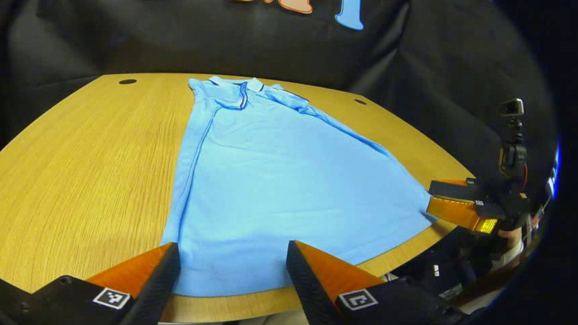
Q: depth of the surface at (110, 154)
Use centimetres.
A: Looking through the camera, the surface at (110, 154) is about 20 cm away.
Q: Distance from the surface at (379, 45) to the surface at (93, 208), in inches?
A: distance from the surface at (93, 208) to the surface at (379, 45) is roughly 46 in
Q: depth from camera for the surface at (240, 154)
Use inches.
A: The distance between the lens and the surface at (240, 154) is 11 in.
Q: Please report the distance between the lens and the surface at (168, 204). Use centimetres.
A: Relative to the camera, the surface at (168, 204) sits at a depth of 17 cm.
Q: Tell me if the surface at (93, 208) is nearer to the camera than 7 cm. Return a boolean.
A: False
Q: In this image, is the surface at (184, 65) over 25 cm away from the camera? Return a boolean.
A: True
